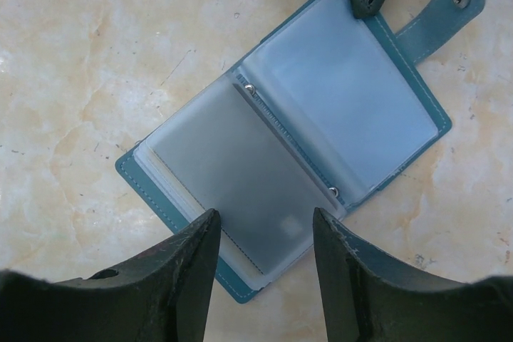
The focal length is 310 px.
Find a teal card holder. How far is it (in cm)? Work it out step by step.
Pixel: (304, 130)
Endpoints: (262, 41), (385, 185)
Size in the image = sqrt((385 - 262)^2 + (185 - 41)^2) = 189 px
Real size ≈ 10.0 cm
Depth = focal length * real size / size in the image = 310 * 10.0 / 189 = 16.4 cm
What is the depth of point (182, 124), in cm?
15.1
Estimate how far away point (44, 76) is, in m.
0.160
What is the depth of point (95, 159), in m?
0.166
